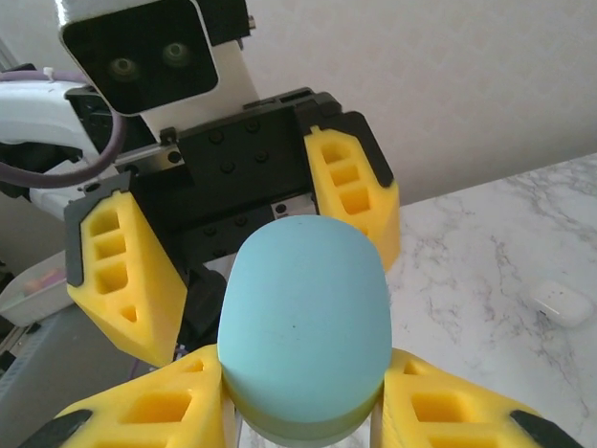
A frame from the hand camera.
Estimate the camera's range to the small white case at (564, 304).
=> 16.3 inches
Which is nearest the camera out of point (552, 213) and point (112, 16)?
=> point (112, 16)
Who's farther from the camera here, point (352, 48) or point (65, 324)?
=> point (65, 324)
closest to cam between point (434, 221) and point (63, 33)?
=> point (63, 33)
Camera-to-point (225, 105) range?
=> 6.8 inches
